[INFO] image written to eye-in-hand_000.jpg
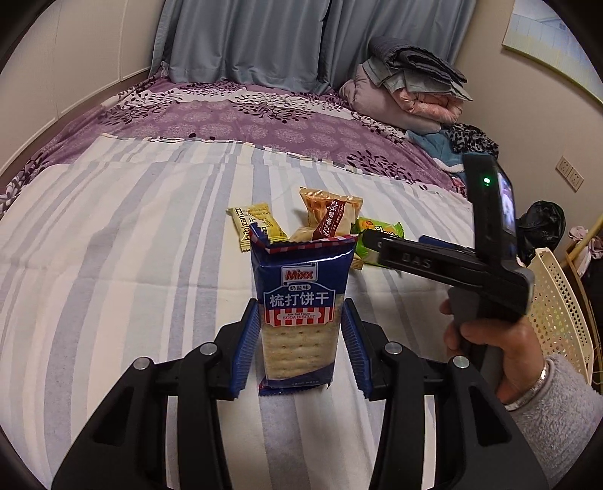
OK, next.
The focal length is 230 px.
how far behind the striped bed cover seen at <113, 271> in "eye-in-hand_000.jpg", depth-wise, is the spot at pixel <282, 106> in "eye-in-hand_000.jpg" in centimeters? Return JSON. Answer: {"estimate_cm": 67.3}
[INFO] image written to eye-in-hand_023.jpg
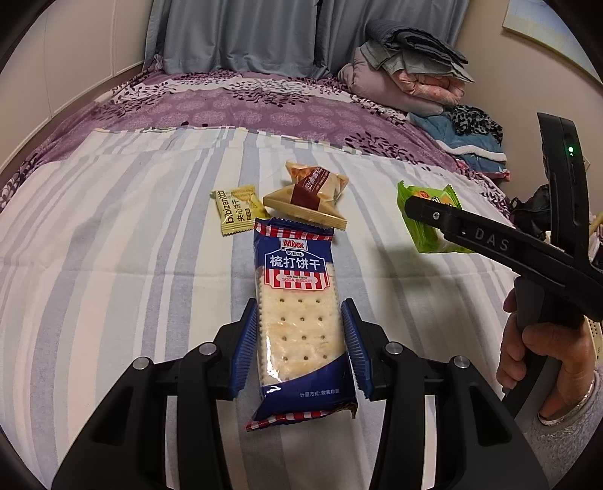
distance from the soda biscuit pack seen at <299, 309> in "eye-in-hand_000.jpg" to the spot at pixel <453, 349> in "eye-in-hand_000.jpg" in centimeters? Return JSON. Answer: {"estimate_cm": 14.8}
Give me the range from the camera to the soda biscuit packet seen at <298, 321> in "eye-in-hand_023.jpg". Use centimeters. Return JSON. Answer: {"estimate_cm": 10.8}
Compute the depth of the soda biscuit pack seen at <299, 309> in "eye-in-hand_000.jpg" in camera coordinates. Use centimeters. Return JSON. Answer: {"estimate_cm": 11.2}
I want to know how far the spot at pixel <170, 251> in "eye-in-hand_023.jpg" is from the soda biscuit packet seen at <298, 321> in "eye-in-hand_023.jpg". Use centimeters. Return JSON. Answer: {"estimate_cm": 14.4}
